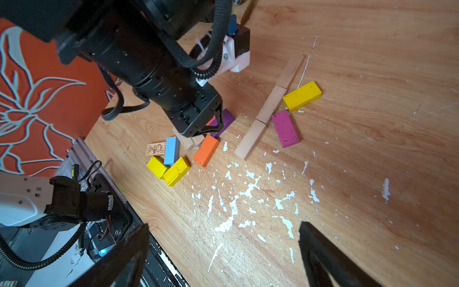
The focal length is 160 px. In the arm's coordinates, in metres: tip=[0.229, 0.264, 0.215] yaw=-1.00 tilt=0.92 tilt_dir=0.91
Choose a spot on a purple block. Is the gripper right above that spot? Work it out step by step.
Purple block: at (287, 135)
Spot straight below the gripper: (273, 217)
Gap right in the image: about 0.039 m
Gap up in the image: about 0.126 m
Image right, in the arm's axes = (cos(yaw), sin(yaw)) = (cos(-1.00), sin(-1.00)) = (0.540, -0.841)
Image up, in the arm's axes = (-sin(yaw), cos(yaw)) = (0.841, 0.540)
Move = gap right * image right + gap up * image up = 0.039 * (0.540, -0.841) + 0.126 * (0.841, 0.540) = (0.127, 0.035) m
New position = tip + move = (0.229, 0.264) + (0.127, 0.035) = (0.356, 0.299) m
Distance to move = sqrt(0.127^2 + 0.035^2) = 0.132 m
Lined up (within 0.02 m)? 0.132 >= 0.02, so no
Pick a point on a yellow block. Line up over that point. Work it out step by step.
Yellow block: at (308, 93)
Spot straight below the gripper: (273, 217)
Gap right in the image: about 0.084 m
Gap up in the image: about 0.197 m
Image right, in the arm's axes = (cos(yaw), sin(yaw)) = (cos(-1.00), sin(-1.00)) = (0.540, -0.841)
Image up, in the arm's axes = (-sin(yaw), cos(yaw)) = (0.841, 0.540)
Move = gap right * image right + gap up * image up = 0.084 * (0.540, -0.841) + 0.197 * (0.841, 0.540) = (0.211, 0.036) m
New position = tip + move = (0.229, 0.264) + (0.211, 0.036) = (0.440, 0.300) m
Distance to move = sqrt(0.211^2 + 0.036^2) = 0.214 m
Lined up already (within 0.02 m)? 0.214 >= 0.02, so no
